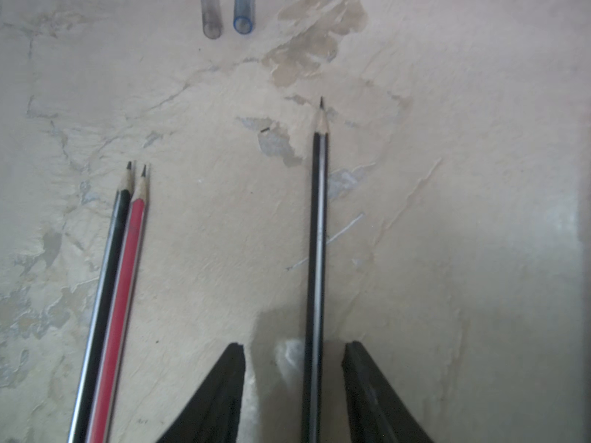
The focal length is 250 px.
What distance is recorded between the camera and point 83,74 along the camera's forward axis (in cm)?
16.7

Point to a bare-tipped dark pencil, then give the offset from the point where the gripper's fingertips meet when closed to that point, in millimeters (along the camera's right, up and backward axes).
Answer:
(318, 230), offset (10, 46, -15)

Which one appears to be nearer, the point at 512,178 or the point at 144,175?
the point at 512,178

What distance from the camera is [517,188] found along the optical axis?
0.324ft

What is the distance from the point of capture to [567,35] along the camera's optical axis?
106mm

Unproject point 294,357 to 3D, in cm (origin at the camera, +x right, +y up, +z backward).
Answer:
(0.0, -5.3, -10.5)

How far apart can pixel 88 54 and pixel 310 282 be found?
0.683ft

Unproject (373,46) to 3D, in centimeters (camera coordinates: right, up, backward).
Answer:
(3.9, 8.1, -12.4)

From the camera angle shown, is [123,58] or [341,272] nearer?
[341,272]

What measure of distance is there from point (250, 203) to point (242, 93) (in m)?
0.059

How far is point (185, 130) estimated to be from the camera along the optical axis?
0.139 metres

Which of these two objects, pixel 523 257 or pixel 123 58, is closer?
pixel 523 257

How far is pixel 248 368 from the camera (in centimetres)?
10.8

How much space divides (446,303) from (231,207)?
0.101 metres

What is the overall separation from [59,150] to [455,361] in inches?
9.36

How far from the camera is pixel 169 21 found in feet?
0.520

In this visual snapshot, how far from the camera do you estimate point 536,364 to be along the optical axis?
0.287 ft

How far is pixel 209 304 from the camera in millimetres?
117
